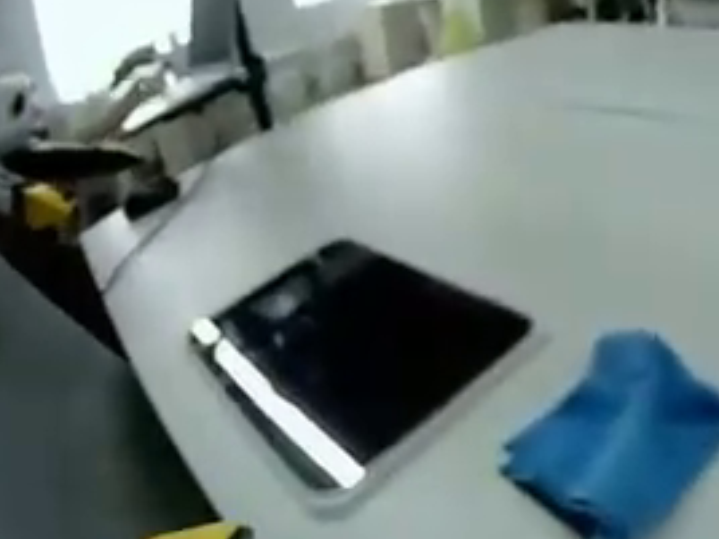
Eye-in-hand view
which nearer point (661, 534) or point (470, 1) ... Point (661, 534)
depth reading for point (334, 390) ... 318 millimetres
point (594, 341) vs point (484, 170) nearer ... Point (594, 341)
point (551, 132) depth value ... 592 millimetres
range to point (427, 76) ... 1040 millimetres
estimated 3D distance, point (334, 390) to point (594, 341) ... 149 millimetres
